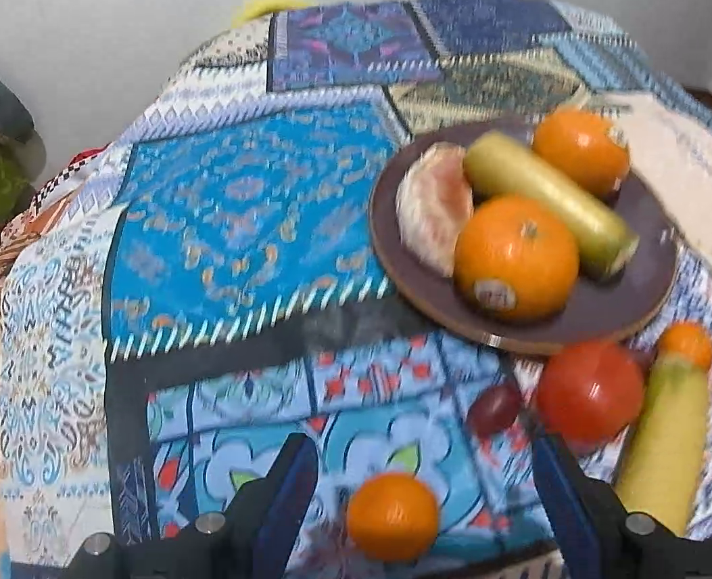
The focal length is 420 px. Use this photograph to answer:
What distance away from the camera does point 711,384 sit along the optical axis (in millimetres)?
158

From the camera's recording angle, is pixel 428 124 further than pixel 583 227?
Yes

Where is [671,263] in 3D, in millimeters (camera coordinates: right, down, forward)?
(184, -21, 194)

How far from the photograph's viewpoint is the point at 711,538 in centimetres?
11.0

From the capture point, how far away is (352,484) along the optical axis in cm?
16.8

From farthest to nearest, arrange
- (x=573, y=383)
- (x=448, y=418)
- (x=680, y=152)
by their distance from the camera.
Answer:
(x=680, y=152)
(x=448, y=418)
(x=573, y=383)

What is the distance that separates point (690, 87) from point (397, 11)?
1.98 metres

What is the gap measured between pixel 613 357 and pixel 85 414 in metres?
0.29

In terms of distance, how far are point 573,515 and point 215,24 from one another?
1389mm

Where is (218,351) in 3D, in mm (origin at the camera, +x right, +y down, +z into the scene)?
(-77, 33, 222)

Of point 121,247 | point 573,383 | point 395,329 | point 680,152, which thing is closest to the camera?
point 573,383

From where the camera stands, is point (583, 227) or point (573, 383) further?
point (583, 227)

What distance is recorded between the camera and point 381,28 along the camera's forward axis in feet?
1.62

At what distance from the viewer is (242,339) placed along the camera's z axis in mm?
224

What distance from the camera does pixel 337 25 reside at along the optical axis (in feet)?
1.63

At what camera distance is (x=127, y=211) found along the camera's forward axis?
27.4 centimetres

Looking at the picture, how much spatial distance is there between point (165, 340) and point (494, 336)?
0.18 metres

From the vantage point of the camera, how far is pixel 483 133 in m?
0.28

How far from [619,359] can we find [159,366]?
0.24 m

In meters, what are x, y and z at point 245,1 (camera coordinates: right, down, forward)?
(-0.372, -0.866, 1.005)

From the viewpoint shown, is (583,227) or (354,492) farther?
(583,227)

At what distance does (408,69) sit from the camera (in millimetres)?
444

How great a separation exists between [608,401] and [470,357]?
7.5 cm
